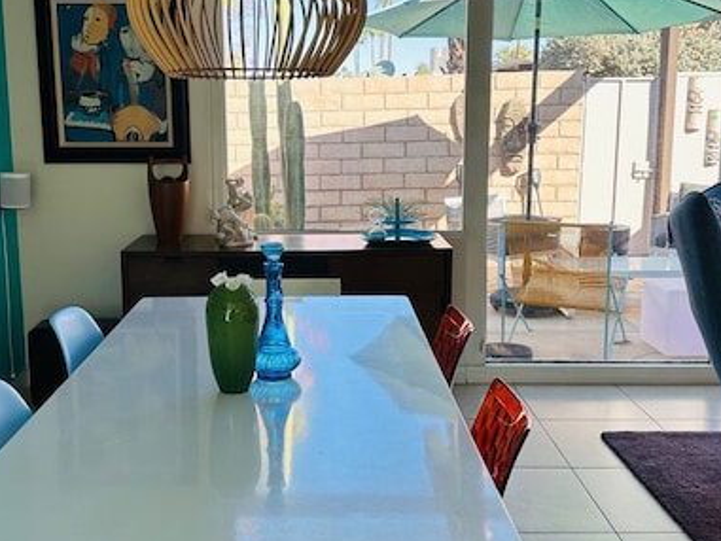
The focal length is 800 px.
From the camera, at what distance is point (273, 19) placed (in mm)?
1820

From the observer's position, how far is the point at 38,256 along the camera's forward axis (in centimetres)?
400

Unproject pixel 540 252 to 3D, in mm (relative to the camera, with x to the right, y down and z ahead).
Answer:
(955, -100, 4313)

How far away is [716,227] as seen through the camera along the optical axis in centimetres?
279

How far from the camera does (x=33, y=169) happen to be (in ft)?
12.8

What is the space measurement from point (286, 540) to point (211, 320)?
2.32 feet

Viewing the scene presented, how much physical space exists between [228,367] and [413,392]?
1.53 ft

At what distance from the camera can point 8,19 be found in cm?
377

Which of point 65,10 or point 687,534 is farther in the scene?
point 65,10

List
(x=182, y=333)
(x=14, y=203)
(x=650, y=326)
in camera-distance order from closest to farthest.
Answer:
(x=182, y=333), (x=14, y=203), (x=650, y=326)

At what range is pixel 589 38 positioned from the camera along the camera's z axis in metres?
4.12

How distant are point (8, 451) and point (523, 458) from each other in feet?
7.48

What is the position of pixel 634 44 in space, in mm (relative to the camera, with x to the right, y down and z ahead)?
(1413, -1171, 4148)

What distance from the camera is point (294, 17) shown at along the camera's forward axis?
71.6 inches

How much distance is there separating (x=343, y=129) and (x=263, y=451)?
8.90 ft

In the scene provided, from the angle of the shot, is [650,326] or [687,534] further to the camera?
[650,326]

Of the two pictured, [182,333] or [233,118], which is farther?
[233,118]

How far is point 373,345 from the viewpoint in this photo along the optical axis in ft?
7.92

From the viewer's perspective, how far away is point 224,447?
1.68 metres

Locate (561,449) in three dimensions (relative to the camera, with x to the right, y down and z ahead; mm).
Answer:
(858, 766, 3522)

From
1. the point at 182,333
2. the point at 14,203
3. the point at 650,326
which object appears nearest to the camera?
the point at 182,333

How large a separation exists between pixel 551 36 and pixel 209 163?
6.17ft

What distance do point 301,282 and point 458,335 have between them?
129 cm
